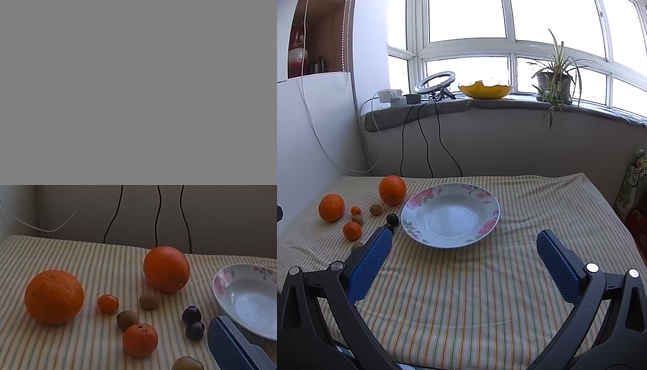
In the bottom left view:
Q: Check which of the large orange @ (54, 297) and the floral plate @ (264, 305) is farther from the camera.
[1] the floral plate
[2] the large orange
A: 1
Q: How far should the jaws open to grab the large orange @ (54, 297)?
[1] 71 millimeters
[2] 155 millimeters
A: 1
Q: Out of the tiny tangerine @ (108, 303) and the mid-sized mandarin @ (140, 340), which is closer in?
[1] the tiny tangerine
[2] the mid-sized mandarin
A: 2
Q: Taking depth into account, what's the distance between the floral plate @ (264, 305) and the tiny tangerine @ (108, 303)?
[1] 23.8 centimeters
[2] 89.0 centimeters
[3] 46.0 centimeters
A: 1
